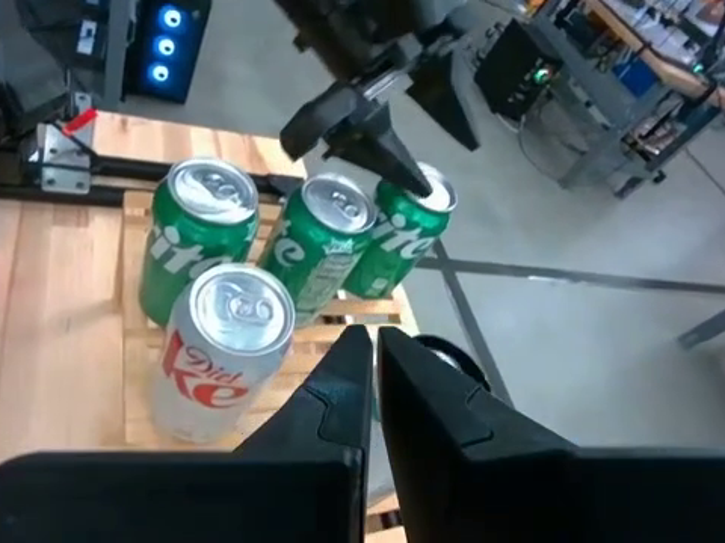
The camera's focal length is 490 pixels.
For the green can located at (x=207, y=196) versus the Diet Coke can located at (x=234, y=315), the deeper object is the green can.
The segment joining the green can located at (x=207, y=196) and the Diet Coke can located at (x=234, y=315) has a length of 7.9 cm.
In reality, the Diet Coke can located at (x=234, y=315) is 5.7 cm wide.
